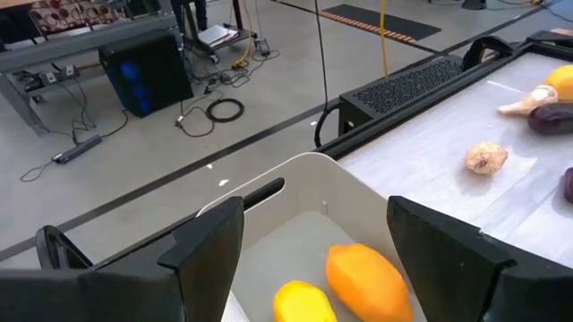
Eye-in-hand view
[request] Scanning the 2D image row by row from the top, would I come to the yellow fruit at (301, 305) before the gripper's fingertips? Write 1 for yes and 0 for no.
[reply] 0.
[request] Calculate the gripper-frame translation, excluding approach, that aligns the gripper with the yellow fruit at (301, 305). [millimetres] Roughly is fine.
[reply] Correction is 1mm to the left and 121mm down.
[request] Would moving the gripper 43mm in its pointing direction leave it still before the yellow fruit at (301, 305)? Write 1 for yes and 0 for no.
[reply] 1
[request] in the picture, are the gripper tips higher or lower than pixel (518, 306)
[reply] In the picture, the gripper tips appear higher than pixel (518, 306).
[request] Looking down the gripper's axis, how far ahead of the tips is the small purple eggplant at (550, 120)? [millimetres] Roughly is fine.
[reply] 283mm more.
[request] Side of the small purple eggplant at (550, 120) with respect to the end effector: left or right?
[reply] My answer: right.
